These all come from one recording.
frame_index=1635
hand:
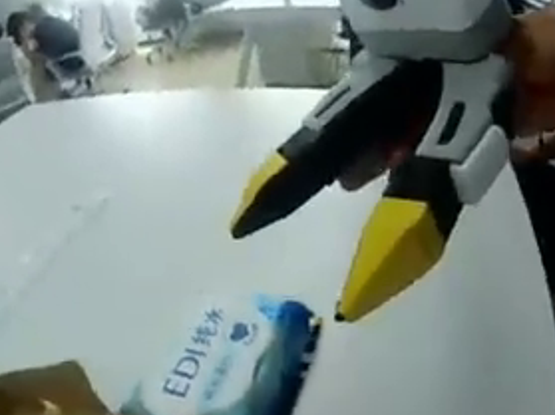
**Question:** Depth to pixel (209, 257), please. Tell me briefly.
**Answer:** Roughly 0.449 meters.

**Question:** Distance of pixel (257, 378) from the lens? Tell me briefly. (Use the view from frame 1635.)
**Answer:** Its depth is about 0.253 meters.

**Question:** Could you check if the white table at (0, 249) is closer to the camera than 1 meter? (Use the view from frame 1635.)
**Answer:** Yes

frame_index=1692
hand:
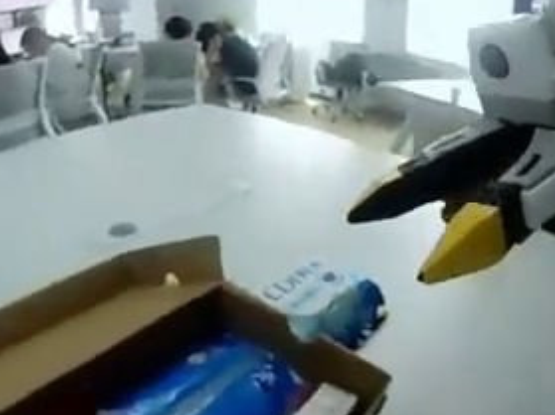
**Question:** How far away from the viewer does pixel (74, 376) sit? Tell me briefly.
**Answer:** Approximately 0.226 meters.

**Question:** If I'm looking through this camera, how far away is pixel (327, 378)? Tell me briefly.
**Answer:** Depth: 0.283 meters.

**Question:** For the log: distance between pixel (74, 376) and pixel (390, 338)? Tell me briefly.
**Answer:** Best guess: 0.316 meters.

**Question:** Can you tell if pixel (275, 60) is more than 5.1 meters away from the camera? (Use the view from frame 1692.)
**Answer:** No

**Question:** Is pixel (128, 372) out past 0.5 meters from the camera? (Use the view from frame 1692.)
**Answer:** No

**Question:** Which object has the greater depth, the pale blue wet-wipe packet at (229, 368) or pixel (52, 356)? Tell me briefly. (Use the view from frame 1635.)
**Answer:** I think pixel (52, 356).

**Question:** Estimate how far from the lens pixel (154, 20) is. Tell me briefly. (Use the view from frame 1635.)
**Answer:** Close to 4.193 meters.

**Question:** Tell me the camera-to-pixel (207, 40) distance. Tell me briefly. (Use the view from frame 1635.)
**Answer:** Roughly 4.386 meters.

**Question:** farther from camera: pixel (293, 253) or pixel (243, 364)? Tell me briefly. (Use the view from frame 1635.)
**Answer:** Pixel (293, 253) is the farther one.

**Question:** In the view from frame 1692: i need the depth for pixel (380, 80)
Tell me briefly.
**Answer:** 4.730 meters, roughly.

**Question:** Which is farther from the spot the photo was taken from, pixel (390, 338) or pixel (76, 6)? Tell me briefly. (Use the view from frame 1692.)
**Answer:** It's pixel (76, 6).

